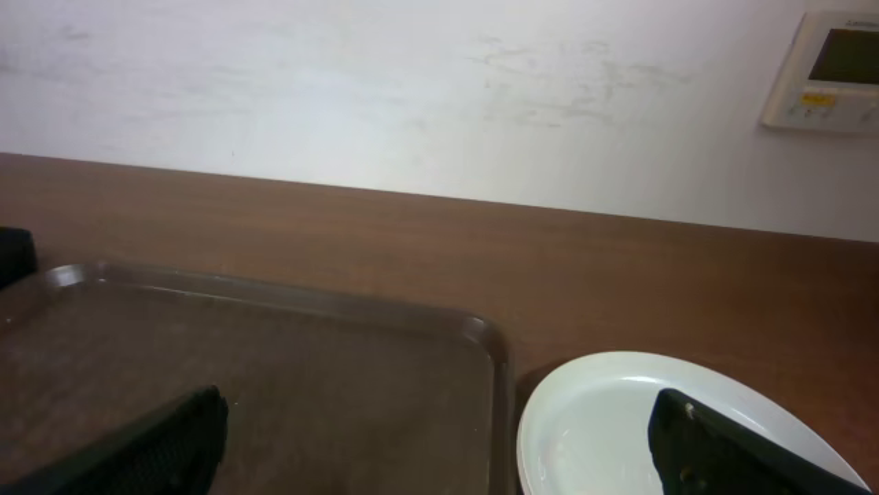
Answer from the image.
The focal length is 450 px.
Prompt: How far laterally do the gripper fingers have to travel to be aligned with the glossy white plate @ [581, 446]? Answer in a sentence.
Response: I'd say 9.0 centimetres to the right.

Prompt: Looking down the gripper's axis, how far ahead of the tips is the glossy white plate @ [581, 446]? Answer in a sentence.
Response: The glossy white plate @ [581, 446] is 12.8 centimetres ahead.

